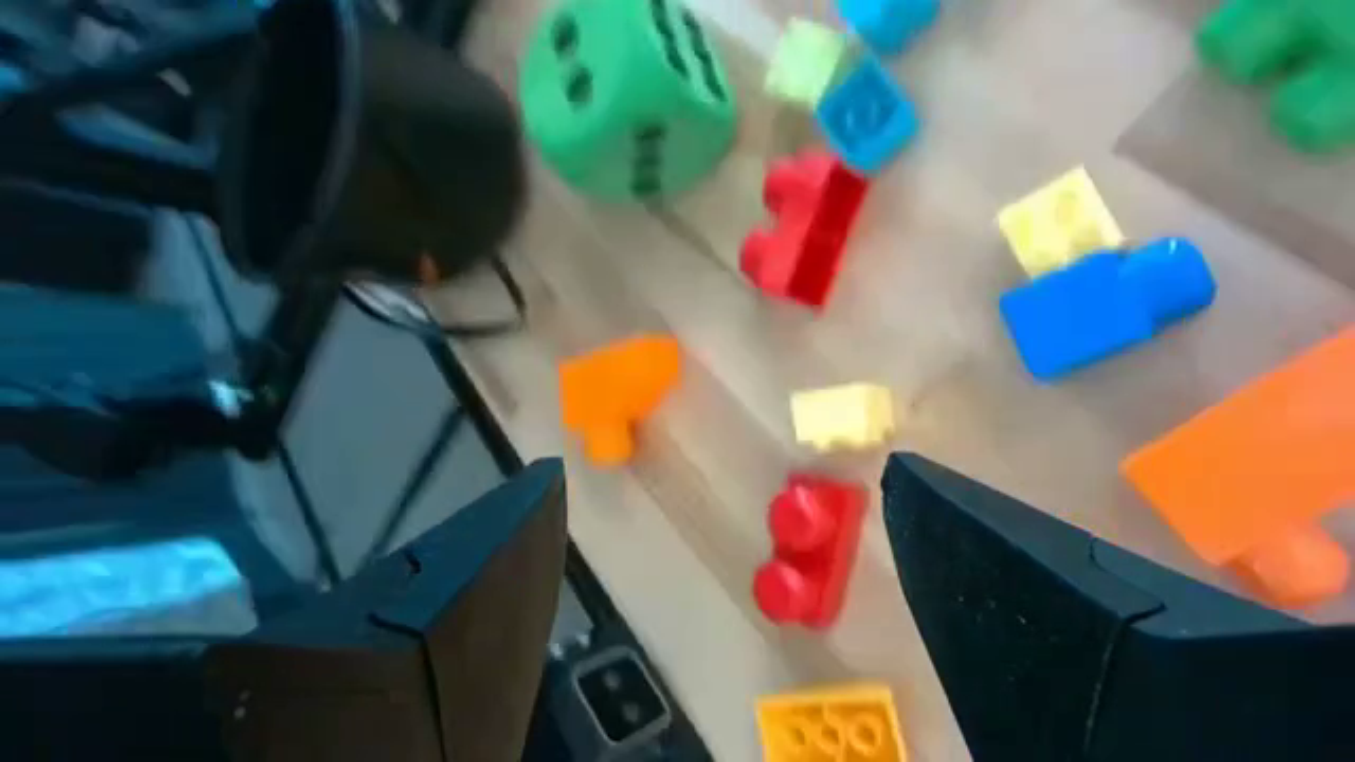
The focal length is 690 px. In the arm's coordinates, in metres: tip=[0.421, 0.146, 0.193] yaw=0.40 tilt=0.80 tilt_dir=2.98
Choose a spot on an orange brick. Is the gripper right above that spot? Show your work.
Orange brick: pixel (1252, 475)
Going straight down, the gripper lands at: (1052, 441)
Error right in the picture ≈ 0.059 m
Error up in the picture ≈ -0.007 m
Picture right, in the arm's axes = (cos(yaw), sin(yaw)) = (cos(0.40), sin(0.40)) = (0.921, 0.389)
Picture up, in the arm's axes = (-sin(yaw), cos(yaw)) = (-0.389, 0.921)
Move = error right × picture right + error up × picture up = 0.059 × (0.921, 0.389) + (-0.007) × (-0.389, 0.921) = (0.057, 0.017) m
New position = tip + move = (0.421, 0.146) + (0.057, 0.017) = (0.478, 0.163) m
Distance to move = √(0.057² + 0.017²) = 0.059 m
Lined up (within 0.02 m)? 0.059 ≥ 0.02, so no
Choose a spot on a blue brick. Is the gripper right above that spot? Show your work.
Blue brick: pixel (1101, 310)
Going straight down, the gripper lands at: (1052, 441)
Error right in the picture ≈ 0.021 m
Error up in the picture ≈ 0.045 m
Picture right, in the arm's axes = (cos(yaw), sin(yaw)) = (cos(0.40), sin(0.40)) = (0.921, 0.389)
Picture up, in the arm's axes = (-sin(yaw), cos(yaw)) = (-0.389, 0.921)
Move = error right × picture right + error up × picture up = 0.021 × (0.921, 0.389) + 0.045 × (-0.389, 0.921) = (0.002, 0.050) m
New position = tip + move = (0.421, 0.146) + (0.002, 0.050) = (0.423, 0.196) m
Distance to move = √(0.002² + 0.050²) = 0.050 m
Lined up (within 0.02 m)? 0.050 ≥ 0.02, so no
